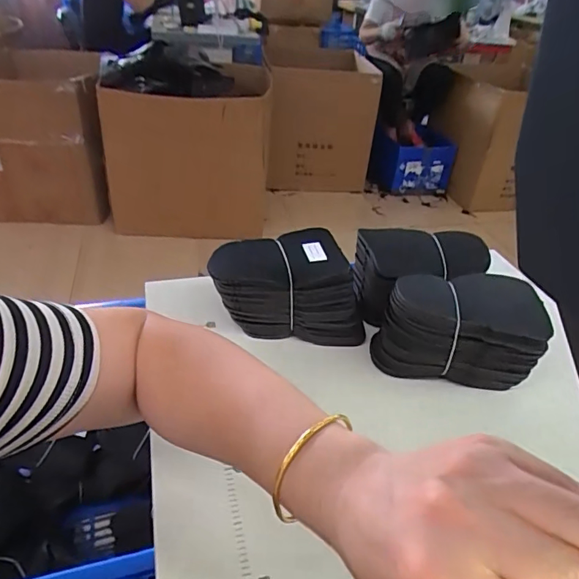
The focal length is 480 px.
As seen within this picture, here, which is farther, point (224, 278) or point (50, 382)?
point (224, 278)

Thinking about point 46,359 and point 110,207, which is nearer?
point 46,359

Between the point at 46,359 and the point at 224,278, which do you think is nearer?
the point at 46,359

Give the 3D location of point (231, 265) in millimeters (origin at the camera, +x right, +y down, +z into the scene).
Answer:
(-61, -25, 505)

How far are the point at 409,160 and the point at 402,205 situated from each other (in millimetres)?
268

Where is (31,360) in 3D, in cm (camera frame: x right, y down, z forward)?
(-14.2, 3.9, 26.5)

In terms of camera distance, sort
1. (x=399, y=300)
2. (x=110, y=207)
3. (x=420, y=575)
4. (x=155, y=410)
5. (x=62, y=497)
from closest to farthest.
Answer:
(x=420, y=575) → (x=155, y=410) → (x=399, y=300) → (x=62, y=497) → (x=110, y=207)

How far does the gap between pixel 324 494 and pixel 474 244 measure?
0.439 meters

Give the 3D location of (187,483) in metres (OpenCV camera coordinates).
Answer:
(-0.083, 0.158, 0.390)

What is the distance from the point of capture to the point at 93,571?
0.483m

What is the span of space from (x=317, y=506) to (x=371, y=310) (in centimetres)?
38.3

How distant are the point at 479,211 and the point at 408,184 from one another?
434 millimetres

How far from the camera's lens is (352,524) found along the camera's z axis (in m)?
0.196

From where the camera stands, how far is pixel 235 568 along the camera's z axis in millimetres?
355

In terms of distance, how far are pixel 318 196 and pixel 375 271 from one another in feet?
7.302

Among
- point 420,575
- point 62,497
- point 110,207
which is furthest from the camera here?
point 110,207

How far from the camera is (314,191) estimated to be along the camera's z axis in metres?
2.699

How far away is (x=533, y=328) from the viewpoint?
1.503 feet

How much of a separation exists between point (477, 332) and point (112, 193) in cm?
193.0

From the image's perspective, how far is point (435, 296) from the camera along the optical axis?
1.598 ft

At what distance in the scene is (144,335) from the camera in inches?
12.91

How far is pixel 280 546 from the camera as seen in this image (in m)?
0.364

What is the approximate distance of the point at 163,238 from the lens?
220.1cm
